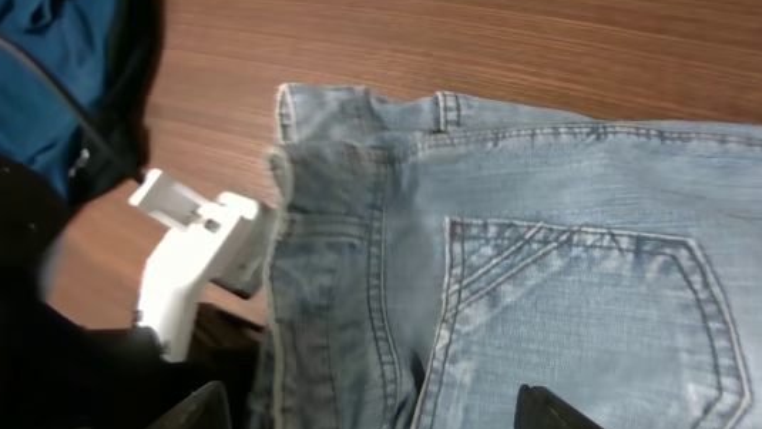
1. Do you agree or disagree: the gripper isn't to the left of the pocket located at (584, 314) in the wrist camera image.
disagree
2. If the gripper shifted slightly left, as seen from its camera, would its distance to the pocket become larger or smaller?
larger
